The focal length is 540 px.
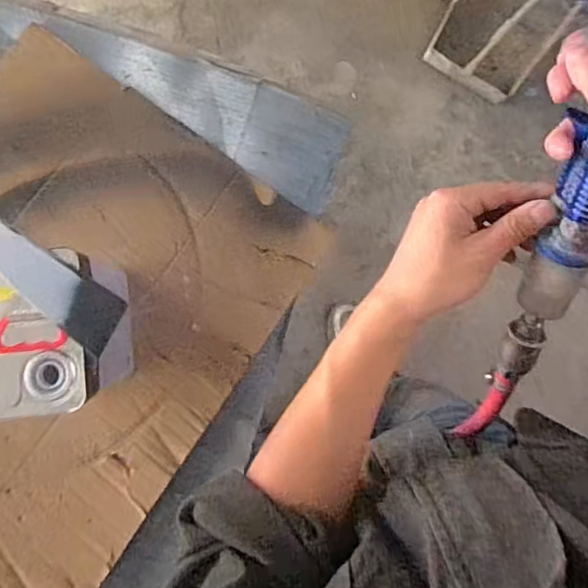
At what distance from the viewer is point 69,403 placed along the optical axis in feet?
1.866

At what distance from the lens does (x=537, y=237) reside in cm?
38.1

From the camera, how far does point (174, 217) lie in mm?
835

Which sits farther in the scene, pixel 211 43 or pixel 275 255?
pixel 211 43

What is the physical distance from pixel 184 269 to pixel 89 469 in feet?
1.019

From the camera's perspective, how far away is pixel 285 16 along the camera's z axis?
1.513 m

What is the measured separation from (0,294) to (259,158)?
1.458ft

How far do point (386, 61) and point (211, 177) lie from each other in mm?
913

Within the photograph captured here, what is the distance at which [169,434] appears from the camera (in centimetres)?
82.2

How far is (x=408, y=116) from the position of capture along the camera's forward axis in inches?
59.77

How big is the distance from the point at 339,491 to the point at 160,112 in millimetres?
665

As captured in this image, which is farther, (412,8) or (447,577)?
(412,8)

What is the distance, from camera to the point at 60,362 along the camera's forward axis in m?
0.565

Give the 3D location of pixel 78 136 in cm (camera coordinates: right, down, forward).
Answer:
(-35.8, -25.9, 82.5)

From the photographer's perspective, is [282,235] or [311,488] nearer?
[311,488]

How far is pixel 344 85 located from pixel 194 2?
1.709 ft

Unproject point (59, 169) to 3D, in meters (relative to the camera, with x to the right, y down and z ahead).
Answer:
(-0.385, -0.203, 0.823)

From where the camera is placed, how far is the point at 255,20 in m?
1.504

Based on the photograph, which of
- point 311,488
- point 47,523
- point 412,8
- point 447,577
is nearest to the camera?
point 447,577

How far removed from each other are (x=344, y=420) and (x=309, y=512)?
0.059 meters

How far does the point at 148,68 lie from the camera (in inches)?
32.39

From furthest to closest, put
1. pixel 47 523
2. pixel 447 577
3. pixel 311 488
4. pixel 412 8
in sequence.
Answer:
1. pixel 412 8
2. pixel 47 523
3. pixel 311 488
4. pixel 447 577

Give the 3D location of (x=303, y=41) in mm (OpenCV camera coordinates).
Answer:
(28, -767, 1524)
